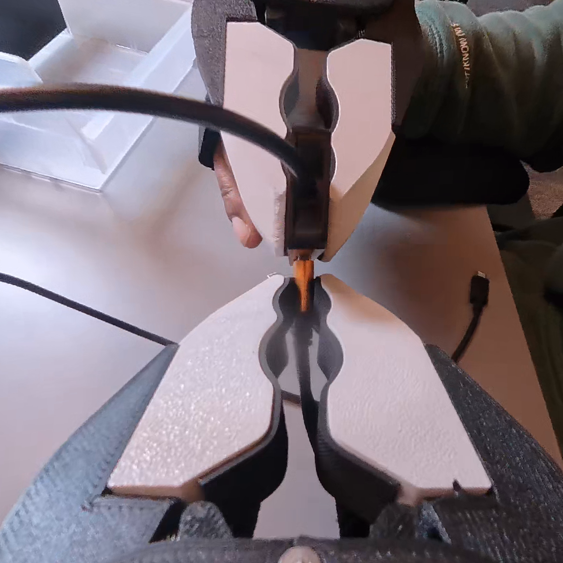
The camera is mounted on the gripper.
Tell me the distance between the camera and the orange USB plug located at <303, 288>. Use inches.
roughly 5.2 inches

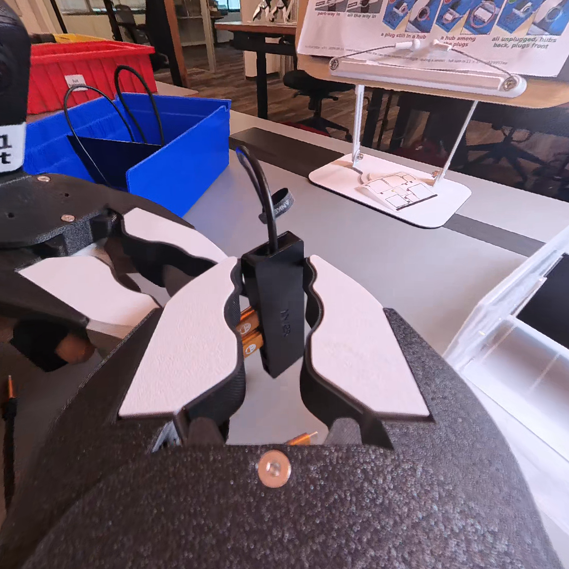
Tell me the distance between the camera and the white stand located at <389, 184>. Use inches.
roughly 17.0 inches

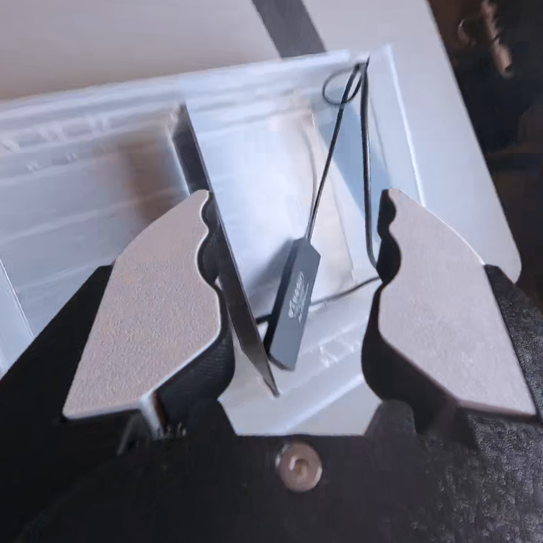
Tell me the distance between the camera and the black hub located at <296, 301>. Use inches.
roughly 11.8 inches

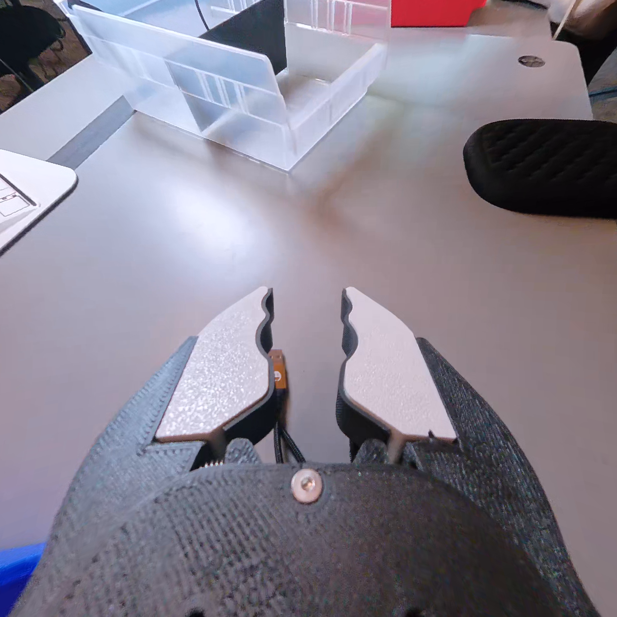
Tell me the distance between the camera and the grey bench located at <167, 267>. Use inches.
roughly 9.3 inches

